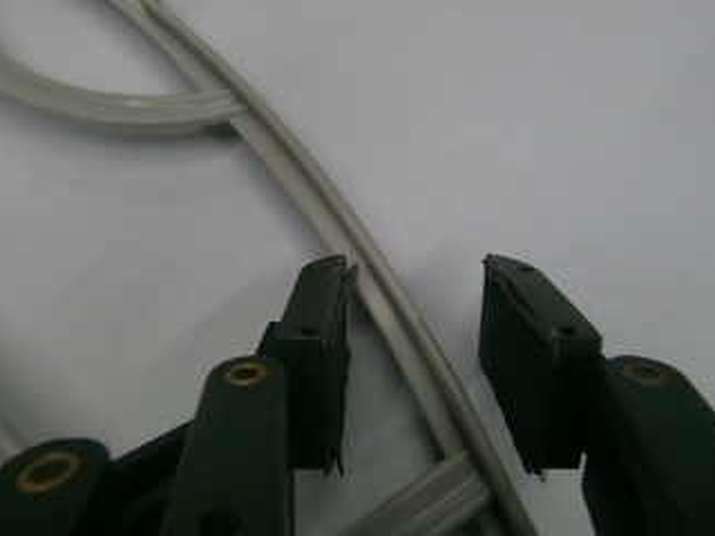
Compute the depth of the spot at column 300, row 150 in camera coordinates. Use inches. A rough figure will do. Roughly 5 inches.
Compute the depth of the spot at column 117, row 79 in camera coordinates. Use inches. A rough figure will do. Roughly 5 inches.
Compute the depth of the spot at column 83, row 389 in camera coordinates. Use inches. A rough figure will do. Roughly 4 inches.
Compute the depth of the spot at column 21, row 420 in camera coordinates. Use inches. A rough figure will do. Roughly 4 inches.
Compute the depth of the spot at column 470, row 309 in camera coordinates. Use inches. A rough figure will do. Roughly 5 inches.
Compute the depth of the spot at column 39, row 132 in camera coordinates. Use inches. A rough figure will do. Roughly 5 inches.
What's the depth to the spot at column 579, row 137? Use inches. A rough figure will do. I'd say 5 inches.
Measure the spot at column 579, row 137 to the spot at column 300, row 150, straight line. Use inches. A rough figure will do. About 3 inches.
